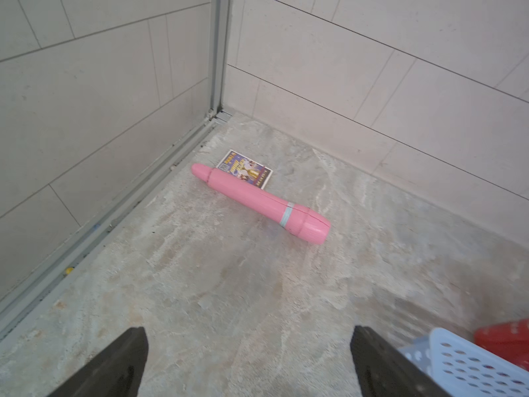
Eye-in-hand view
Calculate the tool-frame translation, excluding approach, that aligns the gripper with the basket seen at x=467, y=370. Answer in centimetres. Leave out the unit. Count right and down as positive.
23.3, 16.2

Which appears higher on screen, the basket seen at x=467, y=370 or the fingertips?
the fingertips

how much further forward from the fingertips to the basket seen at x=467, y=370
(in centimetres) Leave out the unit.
7.5

